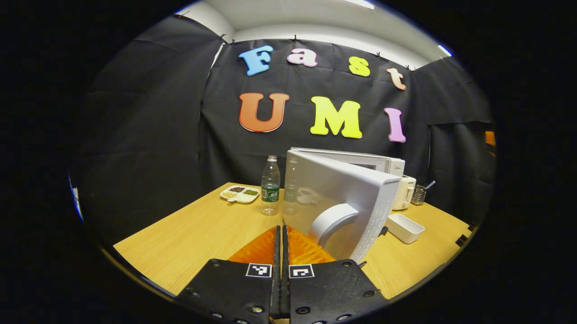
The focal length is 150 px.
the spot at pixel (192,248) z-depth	210mm
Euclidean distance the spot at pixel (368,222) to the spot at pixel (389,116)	997mm
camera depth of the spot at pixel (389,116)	752mm
